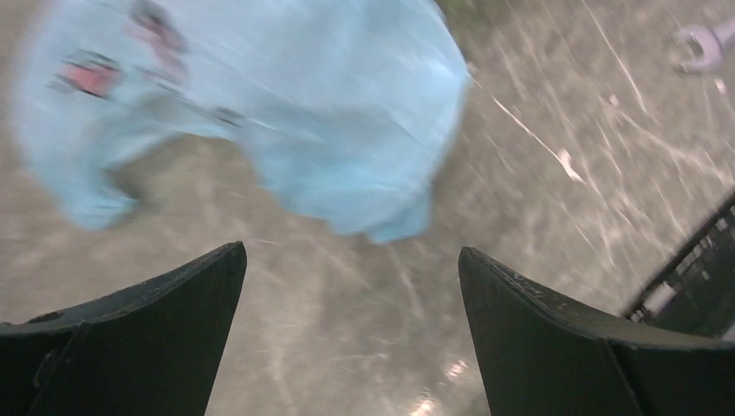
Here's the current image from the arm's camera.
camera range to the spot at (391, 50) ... 16 cm
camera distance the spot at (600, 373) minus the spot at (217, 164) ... -29 cm
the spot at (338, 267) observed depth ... 34 cm
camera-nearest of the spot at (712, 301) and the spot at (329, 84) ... the spot at (329, 84)
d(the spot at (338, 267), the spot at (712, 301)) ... 33 cm
